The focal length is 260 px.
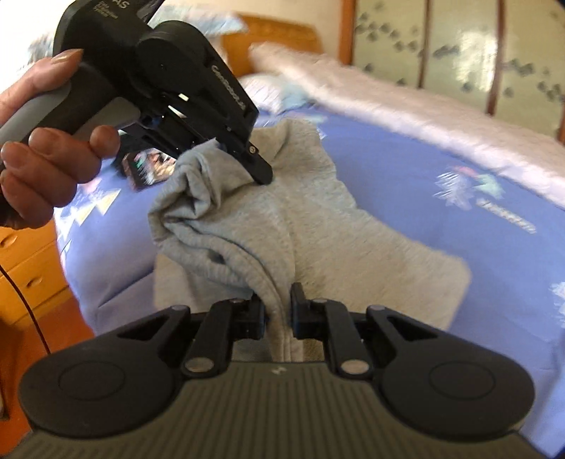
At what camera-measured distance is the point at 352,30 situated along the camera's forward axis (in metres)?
1.746

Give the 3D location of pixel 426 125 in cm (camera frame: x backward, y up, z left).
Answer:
(-71.3, 33.3, -49.1)

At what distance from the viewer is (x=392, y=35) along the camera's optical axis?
1.580 m

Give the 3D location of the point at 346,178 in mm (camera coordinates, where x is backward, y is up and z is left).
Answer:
(-480, 92, -133)

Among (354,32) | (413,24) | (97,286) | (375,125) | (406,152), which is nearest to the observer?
(97,286)

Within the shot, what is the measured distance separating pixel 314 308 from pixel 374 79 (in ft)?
5.394

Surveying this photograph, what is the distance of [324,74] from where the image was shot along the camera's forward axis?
1.075 m

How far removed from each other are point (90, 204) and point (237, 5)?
133.7 centimetres

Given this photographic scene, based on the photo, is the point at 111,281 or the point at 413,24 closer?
the point at 111,281

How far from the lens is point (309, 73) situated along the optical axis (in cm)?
100.6

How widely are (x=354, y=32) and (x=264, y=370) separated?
2.508 m

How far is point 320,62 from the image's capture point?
4.569ft

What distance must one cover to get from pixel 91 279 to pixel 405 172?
599mm

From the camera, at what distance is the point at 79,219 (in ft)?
1.096

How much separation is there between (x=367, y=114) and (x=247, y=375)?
947 millimetres

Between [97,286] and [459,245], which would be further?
[459,245]

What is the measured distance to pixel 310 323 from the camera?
0.296 ft

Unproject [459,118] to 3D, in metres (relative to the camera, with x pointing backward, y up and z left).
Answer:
(-0.828, 0.452, -0.760)

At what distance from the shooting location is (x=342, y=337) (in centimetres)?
6.9

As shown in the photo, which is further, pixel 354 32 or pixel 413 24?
pixel 354 32

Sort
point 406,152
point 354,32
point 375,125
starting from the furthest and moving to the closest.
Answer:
point 354,32 > point 375,125 > point 406,152

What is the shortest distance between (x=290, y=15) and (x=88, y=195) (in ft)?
5.546

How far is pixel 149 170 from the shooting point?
42.7cm
